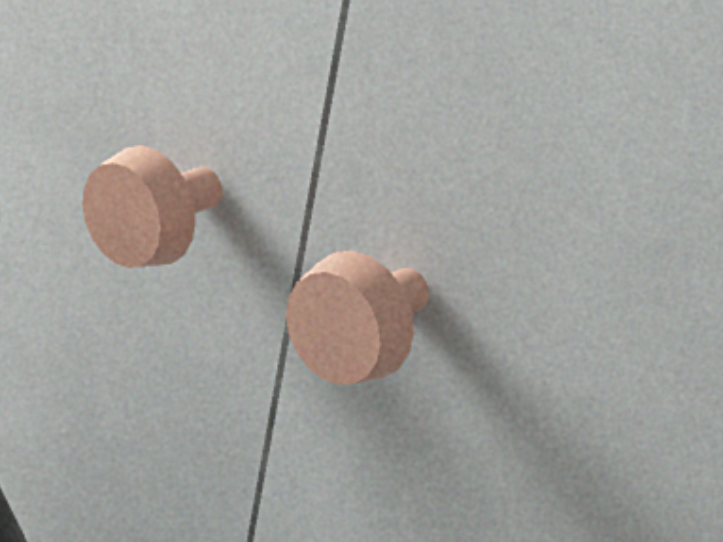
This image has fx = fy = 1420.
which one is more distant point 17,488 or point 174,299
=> point 17,488
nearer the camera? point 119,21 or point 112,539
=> point 119,21
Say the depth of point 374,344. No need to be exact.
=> 28 cm
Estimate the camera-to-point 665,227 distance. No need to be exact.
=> 27 cm
